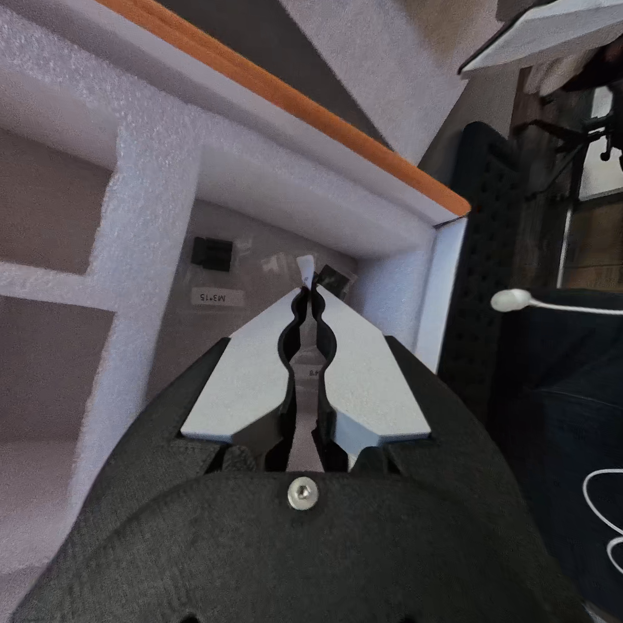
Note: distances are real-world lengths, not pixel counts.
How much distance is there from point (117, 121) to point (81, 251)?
76 mm

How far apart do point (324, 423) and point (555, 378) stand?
0.384 m

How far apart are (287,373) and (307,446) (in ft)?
0.477

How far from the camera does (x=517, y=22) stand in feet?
0.383

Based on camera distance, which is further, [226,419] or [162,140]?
[162,140]

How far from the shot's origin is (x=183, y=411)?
0.230 ft

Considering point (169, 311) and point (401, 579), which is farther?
point (169, 311)

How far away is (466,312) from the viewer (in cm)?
25.9

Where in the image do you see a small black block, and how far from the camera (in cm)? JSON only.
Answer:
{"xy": [212, 253], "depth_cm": 15.8}

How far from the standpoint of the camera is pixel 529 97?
1.557 meters

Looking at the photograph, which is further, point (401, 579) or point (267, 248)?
point (267, 248)

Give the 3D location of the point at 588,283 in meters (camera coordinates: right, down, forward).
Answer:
(1.886, -0.194, 1.782)

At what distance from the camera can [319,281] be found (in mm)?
154

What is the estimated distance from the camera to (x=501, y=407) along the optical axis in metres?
0.354

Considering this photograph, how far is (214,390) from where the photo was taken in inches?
2.98

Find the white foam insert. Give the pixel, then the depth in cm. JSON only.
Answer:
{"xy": [158, 209], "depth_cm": 9.5}

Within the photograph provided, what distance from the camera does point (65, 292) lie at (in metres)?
0.086

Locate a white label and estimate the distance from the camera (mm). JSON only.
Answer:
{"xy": [306, 269], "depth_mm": 138}

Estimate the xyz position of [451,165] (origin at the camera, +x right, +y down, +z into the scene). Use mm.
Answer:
(142, -148, 265)

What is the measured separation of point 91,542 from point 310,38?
28.0cm
